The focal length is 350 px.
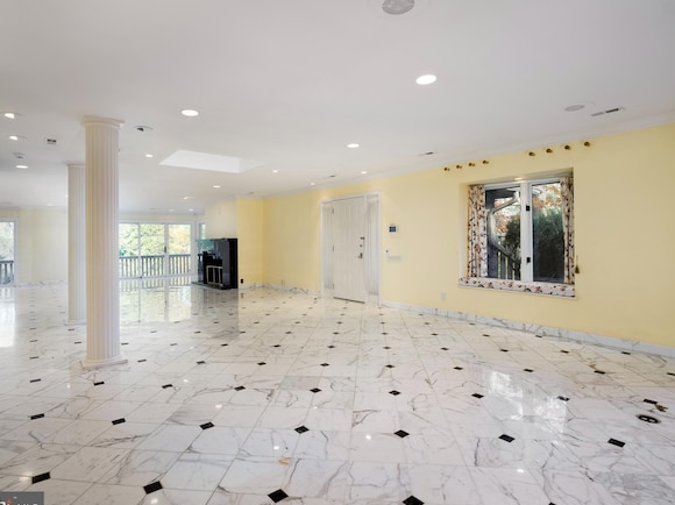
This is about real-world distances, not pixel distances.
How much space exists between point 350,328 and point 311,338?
786 mm

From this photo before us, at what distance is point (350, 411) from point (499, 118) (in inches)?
140

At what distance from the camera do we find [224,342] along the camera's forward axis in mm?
4947

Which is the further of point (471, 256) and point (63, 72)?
point (471, 256)

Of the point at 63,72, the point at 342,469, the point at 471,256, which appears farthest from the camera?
the point at 471,256

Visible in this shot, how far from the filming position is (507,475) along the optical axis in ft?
7.13

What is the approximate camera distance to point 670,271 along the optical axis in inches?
164

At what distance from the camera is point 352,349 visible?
4610 millimetres

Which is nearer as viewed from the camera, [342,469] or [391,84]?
[342,469]

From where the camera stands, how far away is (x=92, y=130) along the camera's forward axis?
3.77 m

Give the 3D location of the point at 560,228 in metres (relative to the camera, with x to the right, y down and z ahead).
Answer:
(3.31, -0.36, 5.33)

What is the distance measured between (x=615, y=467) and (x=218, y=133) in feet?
15.8

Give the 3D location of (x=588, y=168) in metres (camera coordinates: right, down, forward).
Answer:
(3.30, -1.12, 4.72)

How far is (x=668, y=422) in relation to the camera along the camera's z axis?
9.11 feet

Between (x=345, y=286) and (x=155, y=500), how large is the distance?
258 inches

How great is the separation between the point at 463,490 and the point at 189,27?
10.7 ft

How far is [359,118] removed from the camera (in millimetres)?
3980

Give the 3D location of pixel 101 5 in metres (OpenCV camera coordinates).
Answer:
(-1.39, -1.46, 1.98)

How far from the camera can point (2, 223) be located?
38.4 ft

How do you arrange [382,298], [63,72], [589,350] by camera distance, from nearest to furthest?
[63,72] → [589,350] → [382,298]

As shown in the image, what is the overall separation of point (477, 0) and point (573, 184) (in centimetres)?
394

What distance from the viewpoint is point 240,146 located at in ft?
16.4

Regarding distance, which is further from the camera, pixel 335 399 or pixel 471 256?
pixel 471 256
